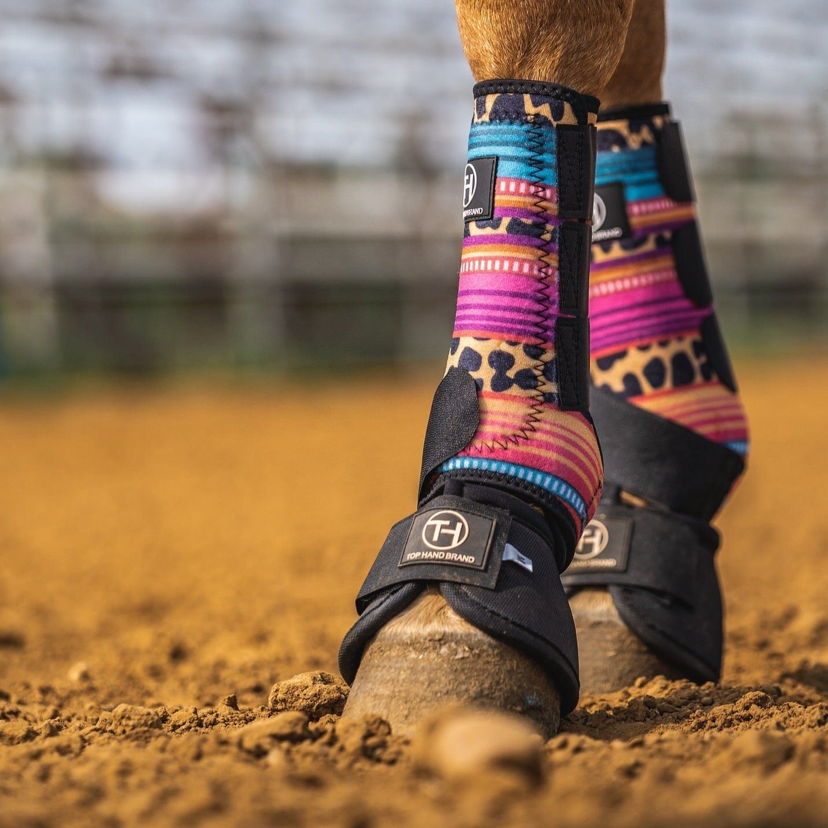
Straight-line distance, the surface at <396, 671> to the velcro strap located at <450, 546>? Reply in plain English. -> A straight line from the surface at <396, 671> to the velcro strap located at <450, 546> would be 8.3cm long.
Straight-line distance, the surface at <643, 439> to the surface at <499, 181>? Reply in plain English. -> A straight line from the surface at <643, 439> to the surface at <499, 181> would be 27.2cm long.
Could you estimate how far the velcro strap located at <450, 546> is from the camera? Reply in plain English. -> The camera sees the velcro strap located at <450, 546> at a depth of 98.3cm.
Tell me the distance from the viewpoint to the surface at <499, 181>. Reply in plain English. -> The surface at <499, 181> appears at a camera distance of 104.7cm.
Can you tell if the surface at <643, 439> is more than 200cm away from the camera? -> No
